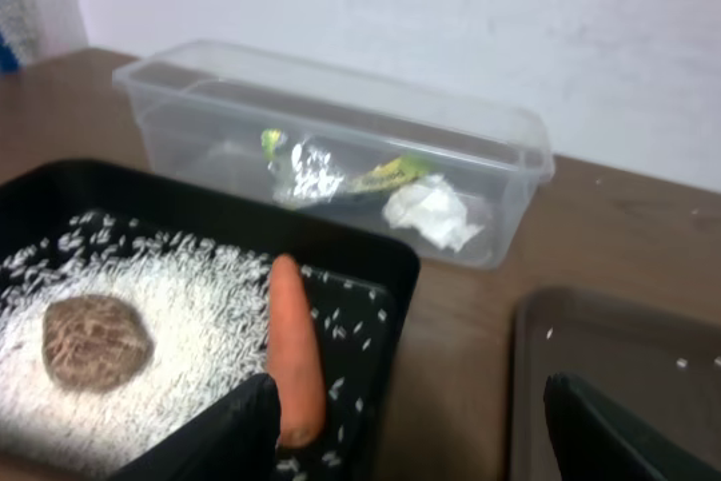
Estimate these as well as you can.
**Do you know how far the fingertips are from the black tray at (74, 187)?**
approximately 33.9 centimeters

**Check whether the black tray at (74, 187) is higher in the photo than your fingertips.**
yes

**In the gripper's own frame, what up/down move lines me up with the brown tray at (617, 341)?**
down by 13.5 centimeters

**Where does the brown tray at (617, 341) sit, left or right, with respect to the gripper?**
right

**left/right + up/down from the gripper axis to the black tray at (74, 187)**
left by 24.9 centimeters, then down by 3.1 centimeters

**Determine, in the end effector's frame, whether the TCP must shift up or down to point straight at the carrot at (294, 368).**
down

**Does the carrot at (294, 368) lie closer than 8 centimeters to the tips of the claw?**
no

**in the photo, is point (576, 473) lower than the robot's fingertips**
yes

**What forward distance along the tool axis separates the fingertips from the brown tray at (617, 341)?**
approximately 18.4 centimeters

